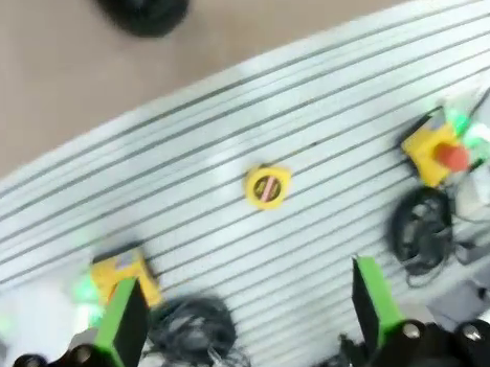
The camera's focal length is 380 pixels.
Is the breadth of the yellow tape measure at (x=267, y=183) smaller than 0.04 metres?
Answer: No
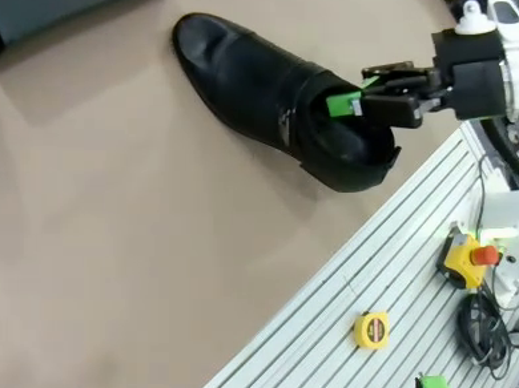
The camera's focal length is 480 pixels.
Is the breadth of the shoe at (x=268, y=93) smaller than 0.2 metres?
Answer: Yes
